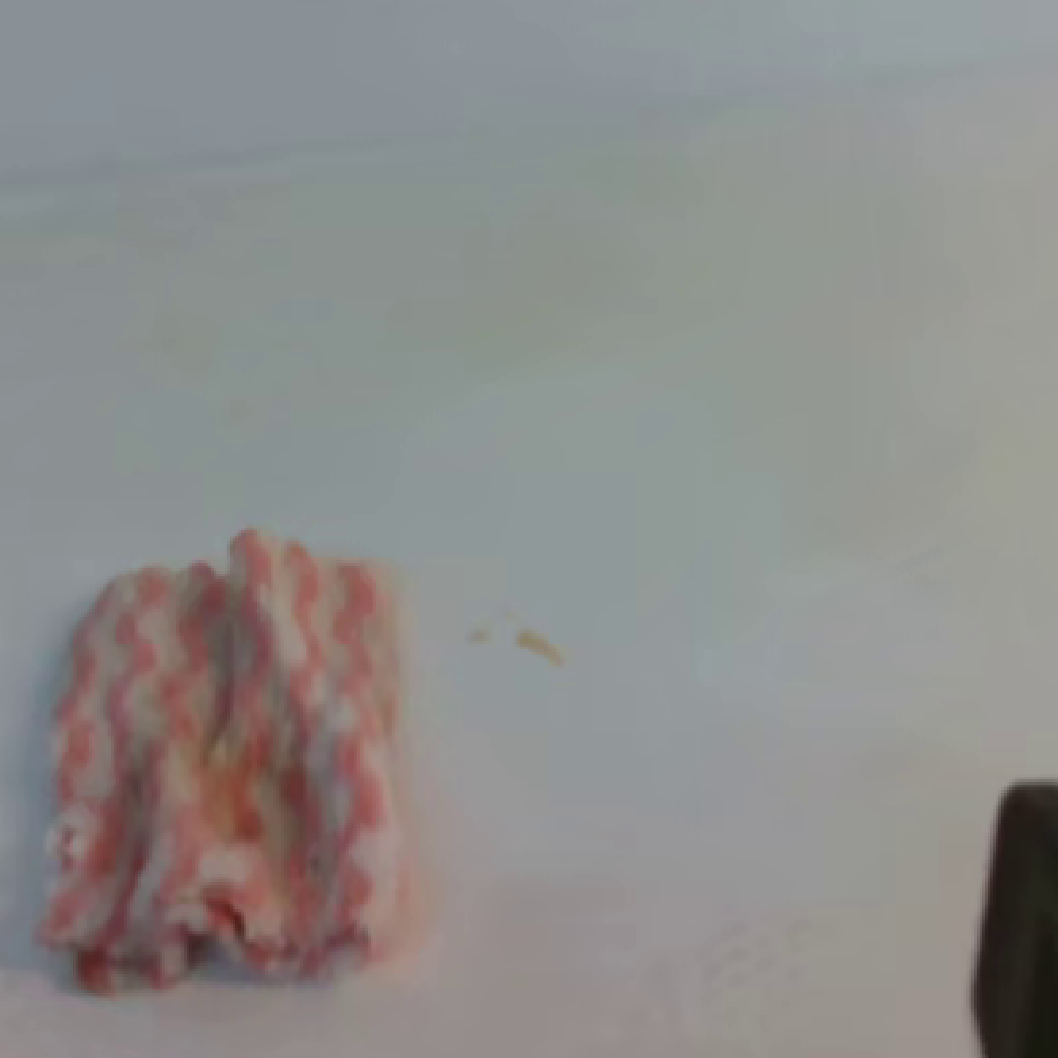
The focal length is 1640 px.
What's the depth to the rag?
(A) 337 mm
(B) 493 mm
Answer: A
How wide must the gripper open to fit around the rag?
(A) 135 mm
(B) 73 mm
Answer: B
